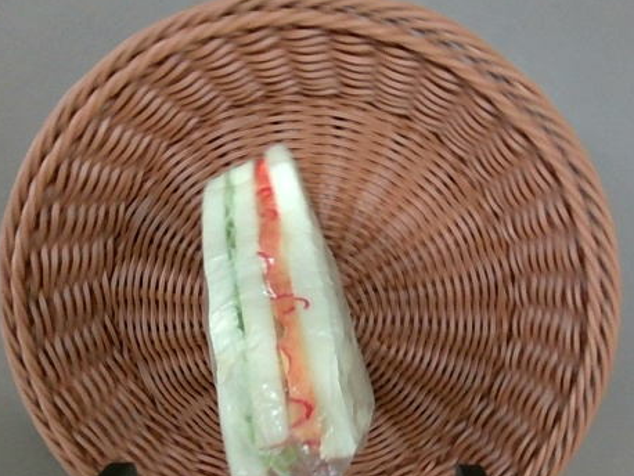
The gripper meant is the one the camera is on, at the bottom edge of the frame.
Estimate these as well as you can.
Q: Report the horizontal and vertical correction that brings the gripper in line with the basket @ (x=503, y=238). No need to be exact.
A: right: 4 in and up: 3 in
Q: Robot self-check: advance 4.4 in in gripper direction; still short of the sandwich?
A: no
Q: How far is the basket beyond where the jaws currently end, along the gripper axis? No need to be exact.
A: roughly 5 in
